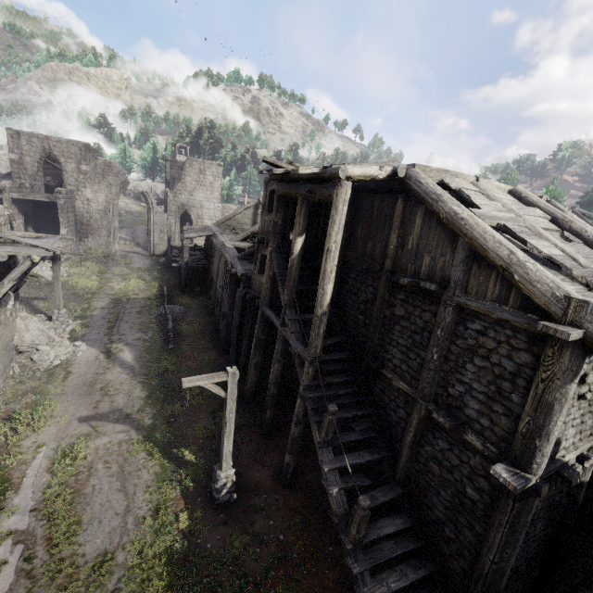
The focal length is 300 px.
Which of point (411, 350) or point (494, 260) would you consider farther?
point (411, 350)

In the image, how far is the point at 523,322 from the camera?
5836 mm

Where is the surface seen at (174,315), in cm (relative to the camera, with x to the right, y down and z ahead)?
(-894, 139, 2177)

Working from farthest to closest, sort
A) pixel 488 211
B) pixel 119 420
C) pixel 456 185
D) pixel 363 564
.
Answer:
pixel 119 420 → pixel 456 185 → pixel 488 211 → pixel 363 564

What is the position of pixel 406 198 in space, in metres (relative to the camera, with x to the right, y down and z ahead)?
(3.22, -2.87, 8.70)

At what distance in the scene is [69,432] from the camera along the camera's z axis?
37.0ft

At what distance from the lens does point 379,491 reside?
831 centimetres

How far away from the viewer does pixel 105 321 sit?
19266 millimetres

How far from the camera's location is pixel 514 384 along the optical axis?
6016mm

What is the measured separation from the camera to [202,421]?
13000 mm

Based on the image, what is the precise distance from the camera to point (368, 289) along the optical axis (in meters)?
10.2

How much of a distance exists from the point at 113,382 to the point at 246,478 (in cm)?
819

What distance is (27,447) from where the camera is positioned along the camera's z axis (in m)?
10.5

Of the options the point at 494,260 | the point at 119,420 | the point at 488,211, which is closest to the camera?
the point at 494,260

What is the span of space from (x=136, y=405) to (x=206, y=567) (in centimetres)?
726

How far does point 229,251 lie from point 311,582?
15.7 m

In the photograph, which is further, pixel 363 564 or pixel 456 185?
pixel 456 185

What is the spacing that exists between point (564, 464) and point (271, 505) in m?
8.19

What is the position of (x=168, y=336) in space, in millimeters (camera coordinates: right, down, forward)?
(-8203, 2576, 18953)

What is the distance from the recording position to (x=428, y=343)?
7910 millimetres

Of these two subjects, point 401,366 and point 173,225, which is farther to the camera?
point 173,225

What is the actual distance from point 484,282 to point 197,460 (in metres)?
11.1

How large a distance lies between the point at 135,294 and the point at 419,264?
2264 cm
